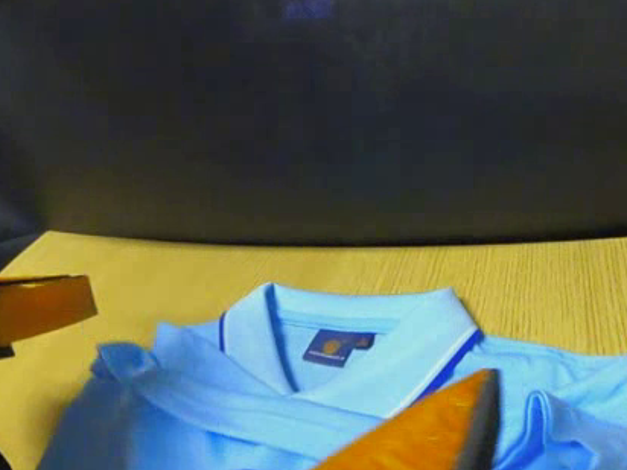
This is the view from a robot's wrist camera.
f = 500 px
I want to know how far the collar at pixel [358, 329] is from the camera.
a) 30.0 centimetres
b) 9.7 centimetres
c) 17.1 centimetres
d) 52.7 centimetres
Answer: a)
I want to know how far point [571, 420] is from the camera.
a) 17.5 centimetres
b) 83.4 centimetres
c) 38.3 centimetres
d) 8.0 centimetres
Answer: a)
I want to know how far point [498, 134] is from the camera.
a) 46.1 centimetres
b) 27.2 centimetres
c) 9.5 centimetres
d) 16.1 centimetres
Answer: b)
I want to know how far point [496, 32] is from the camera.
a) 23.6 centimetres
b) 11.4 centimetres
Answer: a)
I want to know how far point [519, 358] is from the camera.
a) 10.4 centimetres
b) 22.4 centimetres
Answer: b)
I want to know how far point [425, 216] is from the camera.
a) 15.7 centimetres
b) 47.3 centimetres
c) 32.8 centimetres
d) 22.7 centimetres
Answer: c)
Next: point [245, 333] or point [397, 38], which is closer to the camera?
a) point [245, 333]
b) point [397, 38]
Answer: b)
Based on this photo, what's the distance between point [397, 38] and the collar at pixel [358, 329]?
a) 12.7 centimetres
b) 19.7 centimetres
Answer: b)
